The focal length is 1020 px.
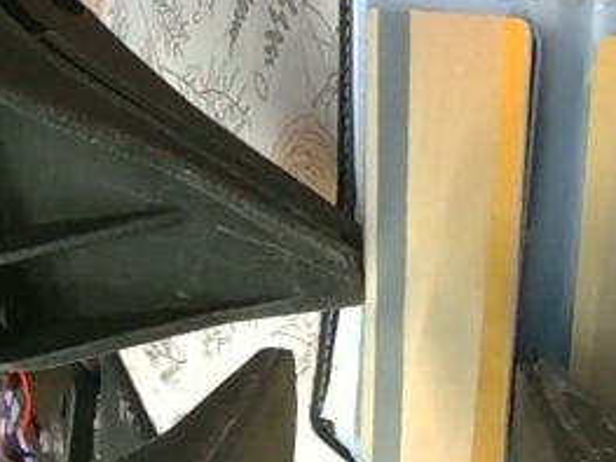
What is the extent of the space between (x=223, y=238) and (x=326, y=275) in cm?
2.1

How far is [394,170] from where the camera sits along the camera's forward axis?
176mm

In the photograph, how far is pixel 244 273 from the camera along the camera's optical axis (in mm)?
195

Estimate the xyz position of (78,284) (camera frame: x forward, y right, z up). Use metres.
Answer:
(0.208, -0.045, -0.011)

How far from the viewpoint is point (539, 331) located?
0.467 ft

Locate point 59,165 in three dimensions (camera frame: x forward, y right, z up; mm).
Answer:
(195, -46, 12)

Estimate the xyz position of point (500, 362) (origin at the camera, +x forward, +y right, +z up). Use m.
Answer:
(0.151, 0.029, -0.020)

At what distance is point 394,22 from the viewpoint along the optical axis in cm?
17.3

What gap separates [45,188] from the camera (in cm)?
19.8

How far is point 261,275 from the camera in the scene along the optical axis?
0.637 ft

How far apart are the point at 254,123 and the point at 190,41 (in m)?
0.048

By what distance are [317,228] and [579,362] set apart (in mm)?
66

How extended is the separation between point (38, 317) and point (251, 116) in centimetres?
7.4

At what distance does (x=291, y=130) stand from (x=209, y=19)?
0.190 ft

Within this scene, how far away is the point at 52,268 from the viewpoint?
0.681 feet

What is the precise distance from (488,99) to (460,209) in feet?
0.062

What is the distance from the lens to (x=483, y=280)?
15.3 centimetres

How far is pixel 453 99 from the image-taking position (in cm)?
15.8

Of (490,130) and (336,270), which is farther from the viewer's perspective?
(336,270)
